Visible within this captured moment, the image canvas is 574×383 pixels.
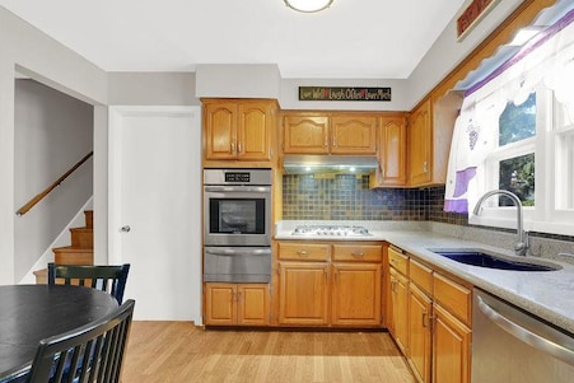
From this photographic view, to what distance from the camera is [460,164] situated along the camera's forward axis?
254 centimetres

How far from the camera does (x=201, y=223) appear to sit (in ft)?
10.7

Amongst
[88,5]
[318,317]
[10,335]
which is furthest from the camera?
[318,317]

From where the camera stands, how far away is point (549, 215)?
1.76 meters

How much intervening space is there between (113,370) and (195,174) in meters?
2.57

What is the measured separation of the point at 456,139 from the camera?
2.63 metres

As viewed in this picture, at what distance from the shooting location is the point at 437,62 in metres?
2.55

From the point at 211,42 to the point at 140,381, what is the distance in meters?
2.60

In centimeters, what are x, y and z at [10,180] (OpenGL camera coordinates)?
(-192, 7, -246)

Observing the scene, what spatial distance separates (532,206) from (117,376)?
7.77ft

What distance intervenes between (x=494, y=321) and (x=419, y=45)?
2.30 m

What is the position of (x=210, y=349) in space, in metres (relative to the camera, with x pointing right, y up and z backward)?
(-0.63, -1.34, -2.74)

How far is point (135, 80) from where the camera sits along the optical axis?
11.5ft

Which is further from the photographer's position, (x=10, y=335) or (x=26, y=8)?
(x=26, y=8)

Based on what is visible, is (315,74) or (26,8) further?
(315,74)

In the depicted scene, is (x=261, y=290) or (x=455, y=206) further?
(x=261, y=290)

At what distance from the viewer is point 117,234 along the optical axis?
3.45 meters

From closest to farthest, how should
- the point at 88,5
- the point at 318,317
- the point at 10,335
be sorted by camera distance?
1. the point at 10,335
2. the point at 88,5
3. the point at 318,317

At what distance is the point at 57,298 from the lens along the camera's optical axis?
1.46 meters

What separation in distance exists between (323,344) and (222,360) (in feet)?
2.84

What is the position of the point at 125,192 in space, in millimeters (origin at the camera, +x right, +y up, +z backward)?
(-1658, -28, -3539)

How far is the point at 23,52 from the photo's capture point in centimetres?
263

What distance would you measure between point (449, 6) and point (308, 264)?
2288 millimetres
